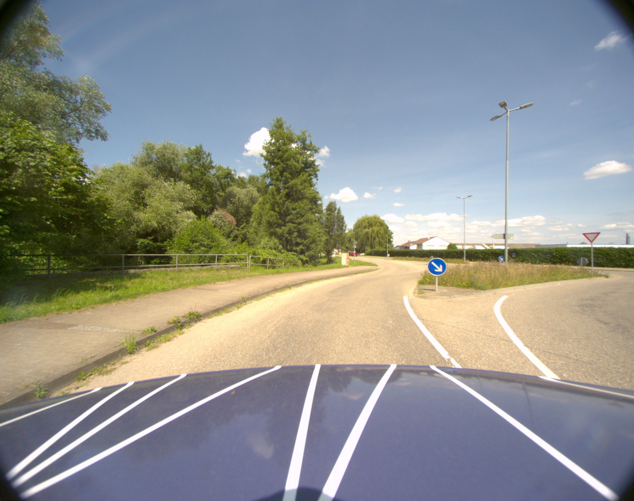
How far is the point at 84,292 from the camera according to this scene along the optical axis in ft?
24.0

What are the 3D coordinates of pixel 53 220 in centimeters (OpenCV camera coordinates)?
(-817, -93, 700)

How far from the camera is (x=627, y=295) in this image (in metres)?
9.13

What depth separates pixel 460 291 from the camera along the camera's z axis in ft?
28.7

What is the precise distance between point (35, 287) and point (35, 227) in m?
2.36

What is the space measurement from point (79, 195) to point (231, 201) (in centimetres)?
3209

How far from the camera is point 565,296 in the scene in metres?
8.59

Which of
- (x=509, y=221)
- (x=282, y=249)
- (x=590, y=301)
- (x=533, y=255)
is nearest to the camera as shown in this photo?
(x=590, y=301)

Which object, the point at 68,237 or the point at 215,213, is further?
the point at 215,213

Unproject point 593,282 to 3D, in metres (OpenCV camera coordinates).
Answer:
(15.58, 1.81, 12.48)

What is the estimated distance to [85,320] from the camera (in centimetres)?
482

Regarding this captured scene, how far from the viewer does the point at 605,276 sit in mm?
14634

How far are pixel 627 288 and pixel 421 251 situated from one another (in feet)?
146

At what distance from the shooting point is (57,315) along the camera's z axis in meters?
4.86

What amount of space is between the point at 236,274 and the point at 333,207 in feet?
83.2

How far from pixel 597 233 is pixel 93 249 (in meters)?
42.1

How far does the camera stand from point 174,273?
11.5 meters

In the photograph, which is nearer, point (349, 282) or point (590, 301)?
point (590, 301)

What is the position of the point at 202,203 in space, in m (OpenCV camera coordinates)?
(-16.94, -6.99, 33.37)

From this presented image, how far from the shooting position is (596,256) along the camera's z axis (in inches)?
1079

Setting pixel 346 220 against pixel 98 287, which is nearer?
pixel 98 287

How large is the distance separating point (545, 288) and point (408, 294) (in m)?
7.48

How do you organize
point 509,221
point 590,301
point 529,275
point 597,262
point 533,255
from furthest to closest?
point 533,255 > point 597,262 > point 509,221 > point 529,275 > point 590,301
